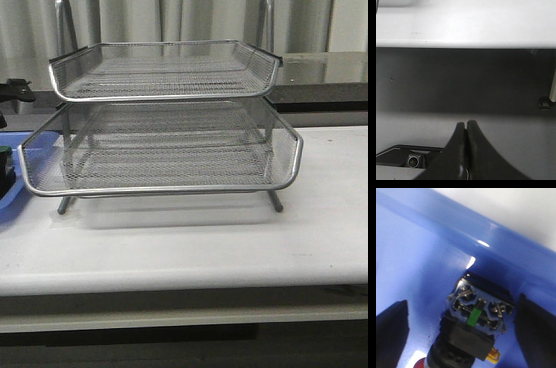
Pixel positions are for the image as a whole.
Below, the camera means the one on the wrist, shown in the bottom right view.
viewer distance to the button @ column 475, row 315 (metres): 0.104
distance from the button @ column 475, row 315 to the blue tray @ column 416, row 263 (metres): 0.060
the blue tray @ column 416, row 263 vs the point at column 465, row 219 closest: point at column 465, row 219
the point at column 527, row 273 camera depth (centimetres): 10.9
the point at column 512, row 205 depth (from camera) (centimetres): 12.2
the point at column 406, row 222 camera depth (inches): 5.0
